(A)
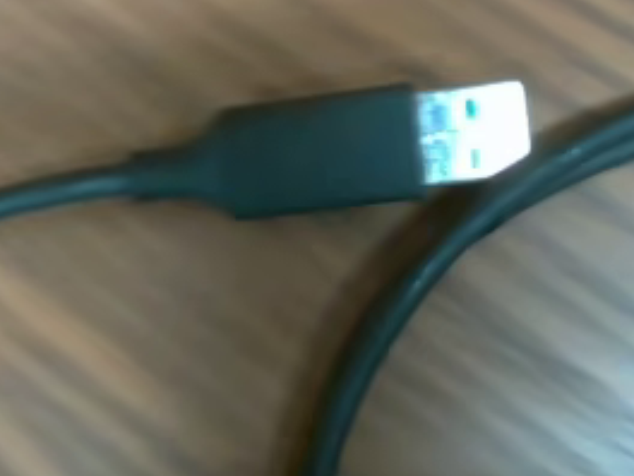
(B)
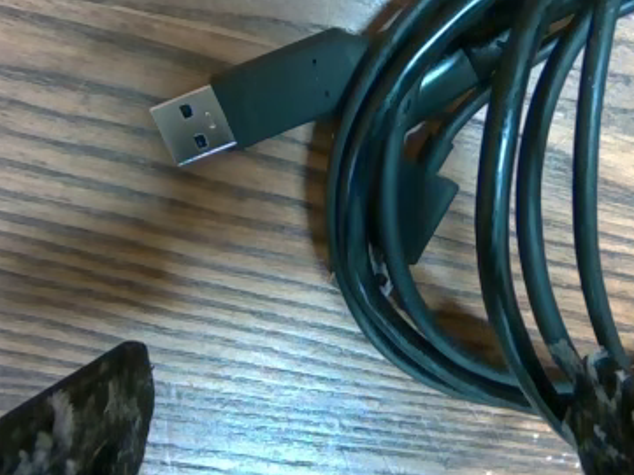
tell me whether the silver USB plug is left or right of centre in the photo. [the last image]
left
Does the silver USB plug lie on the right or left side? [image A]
right
